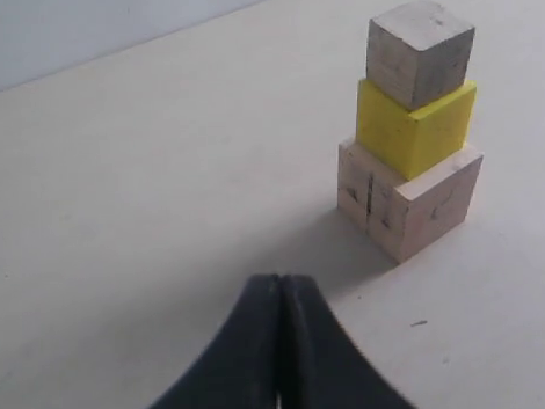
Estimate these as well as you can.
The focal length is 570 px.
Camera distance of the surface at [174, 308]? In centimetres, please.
about 45.6 cm

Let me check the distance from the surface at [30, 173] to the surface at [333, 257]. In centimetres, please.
about 30.9 cm

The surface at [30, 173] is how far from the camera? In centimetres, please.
about 56.4 cm

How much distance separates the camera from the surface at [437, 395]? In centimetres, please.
about 40.1 cm

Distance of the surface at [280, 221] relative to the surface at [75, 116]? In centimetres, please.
about 26.9 cm

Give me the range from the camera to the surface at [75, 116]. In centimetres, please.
about 61.8 cm

